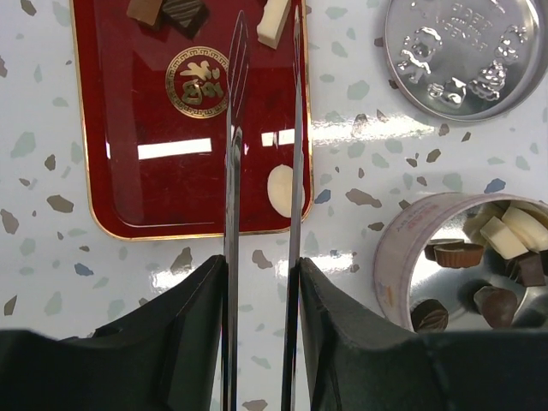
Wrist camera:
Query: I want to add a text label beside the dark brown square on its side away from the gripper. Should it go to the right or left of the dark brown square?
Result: Left
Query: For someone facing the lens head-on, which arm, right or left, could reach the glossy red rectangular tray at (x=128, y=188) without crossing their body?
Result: Right
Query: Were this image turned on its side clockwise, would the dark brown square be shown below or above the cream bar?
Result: Above
